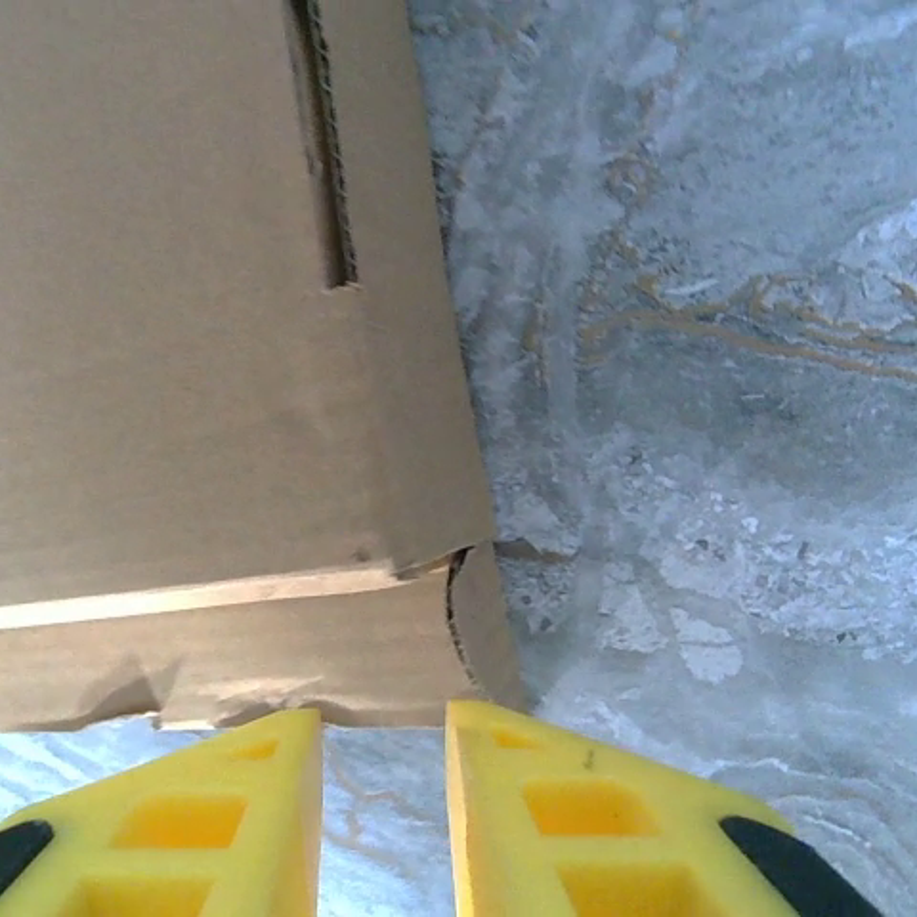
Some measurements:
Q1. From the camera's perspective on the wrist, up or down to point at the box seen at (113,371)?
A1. up

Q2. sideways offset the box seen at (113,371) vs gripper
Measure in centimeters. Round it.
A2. 5 left

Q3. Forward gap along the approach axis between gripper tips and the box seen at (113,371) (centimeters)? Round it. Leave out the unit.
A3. 8

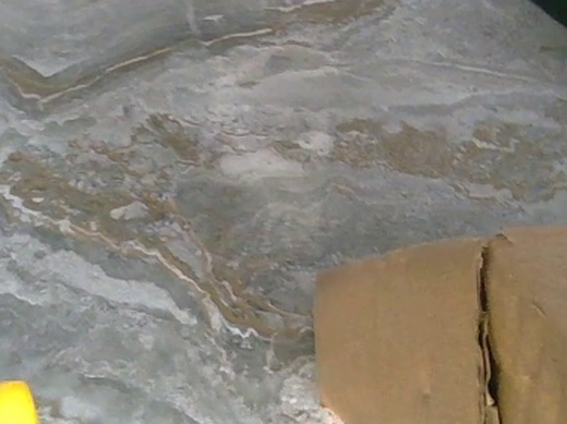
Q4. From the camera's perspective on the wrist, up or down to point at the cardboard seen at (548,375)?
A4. up

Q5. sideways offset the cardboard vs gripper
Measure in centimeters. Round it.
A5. 4 right

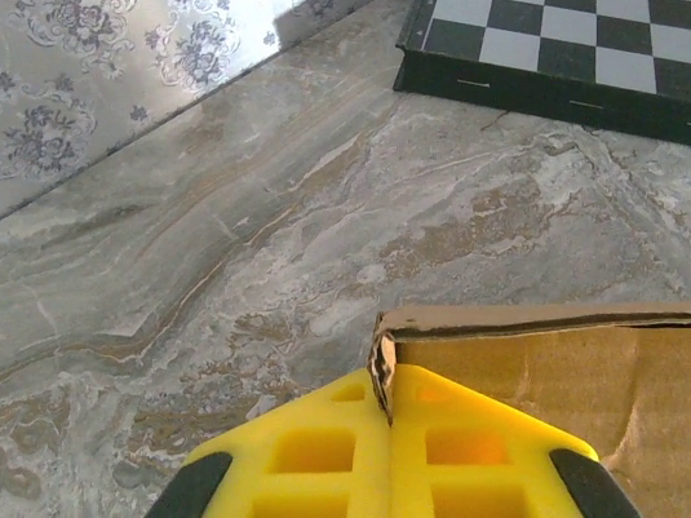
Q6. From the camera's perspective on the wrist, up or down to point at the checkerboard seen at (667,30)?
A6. up

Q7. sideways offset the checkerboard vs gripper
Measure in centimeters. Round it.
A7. 21 right

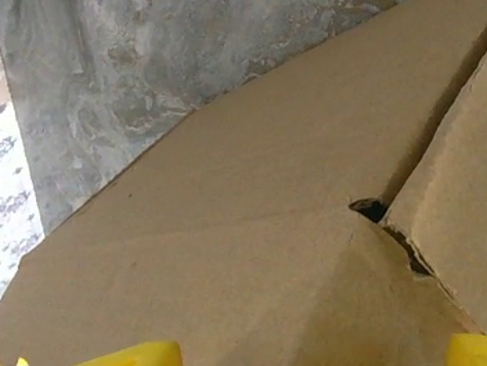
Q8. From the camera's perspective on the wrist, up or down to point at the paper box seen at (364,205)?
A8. up

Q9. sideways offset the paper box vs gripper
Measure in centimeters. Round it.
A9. 1 right

